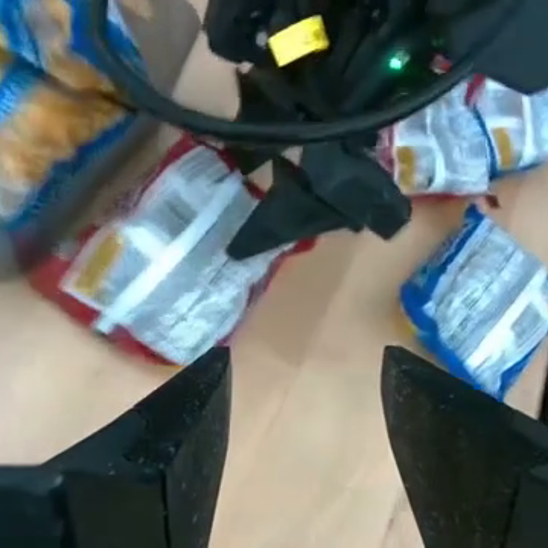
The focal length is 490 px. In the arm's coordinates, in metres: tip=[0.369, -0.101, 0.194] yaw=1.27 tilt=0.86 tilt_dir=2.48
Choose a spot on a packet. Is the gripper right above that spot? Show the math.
Packet: at (486, 303)
Spot straight below the gripper: (146, 452)
Gap right in the image: about 0.215 m
Gap up in the image: about 0.099 m
Image right, in the arm's axes = (cos(yaw), sin(yaw)) = (cos(1.27), sin(1.27)) = (0.296, 0.955)
Image up, in the arm's axes = (-sin(yaw), cos(yaw)) = (-0.955, 0.296)
Move = gap right * image right + gap up * image up = 0.215 * (0.296, 0.955) + 0.099 * (-0.955, 0.296) = (-0.031, 0.235) m
New position = tip + move = (0.369, -0.101) + (-0.031, 0.235) = (0.338, 0.134) m
Distance to move = sqrt((-0.031)^2 + 0.235^2) = 0.237 m
Lined up (within 0.02 m)? 0.237 >= 0.02, so no
